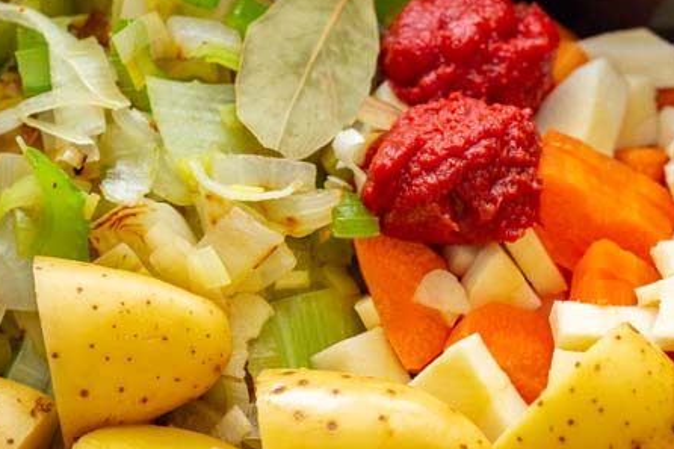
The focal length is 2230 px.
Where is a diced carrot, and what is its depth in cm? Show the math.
Location: (599, 201)
Edge pixels: (540, 177), (671, 233)
Size in the image = √((671 - 540)² + (233 - 177)²) = 142 px
Real size ≈ 3.2 cm
Depth = focal length · real size / size in the image = 2230 · 3.2 / 142 = 50.3 cm
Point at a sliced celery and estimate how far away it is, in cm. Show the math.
Location: (302, 328)
Edge pixels: (248, 360), (348, 304)
Size in the image = √((348 - 248)² + (360 - 304)²) = 115 px
Real size ≈ 2.6 cm
Depth = focal length · real size / size in the image = 2230 · 2.6 / 115 = 50.4 cm
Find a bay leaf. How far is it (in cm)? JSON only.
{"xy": [309, 64], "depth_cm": 50.7}
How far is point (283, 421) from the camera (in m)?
0.446
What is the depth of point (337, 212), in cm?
49.6
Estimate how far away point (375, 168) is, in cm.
49.1
